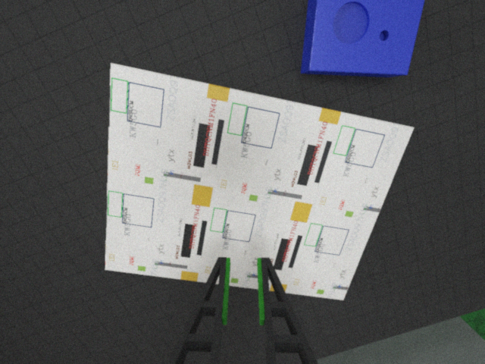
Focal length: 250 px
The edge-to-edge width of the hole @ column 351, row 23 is 27 millimetres.
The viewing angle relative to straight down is 19 degrees.
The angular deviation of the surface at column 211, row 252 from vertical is 90 degrees.
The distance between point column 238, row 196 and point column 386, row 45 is 162 millimetres.
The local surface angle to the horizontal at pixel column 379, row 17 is 0 degrees.
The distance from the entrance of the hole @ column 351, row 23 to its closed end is 3 millimetres.
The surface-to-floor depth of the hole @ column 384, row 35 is 7 millimetres.
